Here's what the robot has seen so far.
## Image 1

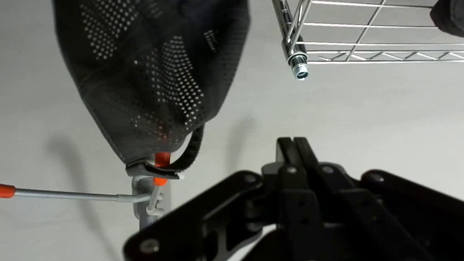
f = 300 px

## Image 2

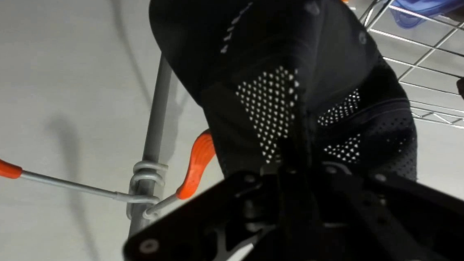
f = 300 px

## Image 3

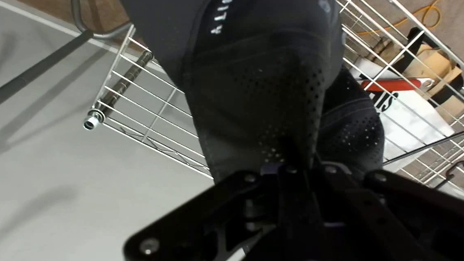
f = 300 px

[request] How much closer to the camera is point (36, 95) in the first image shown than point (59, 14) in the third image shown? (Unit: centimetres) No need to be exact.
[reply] 56 cm.
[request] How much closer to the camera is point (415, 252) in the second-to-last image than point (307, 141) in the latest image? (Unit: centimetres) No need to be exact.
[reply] 8 cm.
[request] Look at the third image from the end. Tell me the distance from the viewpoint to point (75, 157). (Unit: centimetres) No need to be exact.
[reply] 70 cm.
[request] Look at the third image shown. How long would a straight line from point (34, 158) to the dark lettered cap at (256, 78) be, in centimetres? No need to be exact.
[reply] 79 cm.
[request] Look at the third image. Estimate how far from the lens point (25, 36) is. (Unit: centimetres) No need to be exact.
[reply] 116 cm.
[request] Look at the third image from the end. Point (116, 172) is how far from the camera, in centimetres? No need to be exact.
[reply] 68 cm.
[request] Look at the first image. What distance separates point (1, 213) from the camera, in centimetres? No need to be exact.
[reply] 65 cm.
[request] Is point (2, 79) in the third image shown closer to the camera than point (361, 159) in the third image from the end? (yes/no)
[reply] No.
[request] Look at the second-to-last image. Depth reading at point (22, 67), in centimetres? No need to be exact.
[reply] 78 cm.
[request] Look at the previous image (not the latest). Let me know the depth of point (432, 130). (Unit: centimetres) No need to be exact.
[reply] 80 cm.
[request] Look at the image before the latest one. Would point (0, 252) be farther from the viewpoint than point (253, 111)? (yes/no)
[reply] Yes.
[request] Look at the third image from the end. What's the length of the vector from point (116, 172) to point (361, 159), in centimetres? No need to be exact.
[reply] 55 cm.
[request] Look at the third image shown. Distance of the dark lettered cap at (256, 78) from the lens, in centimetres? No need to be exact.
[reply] 16 cm.
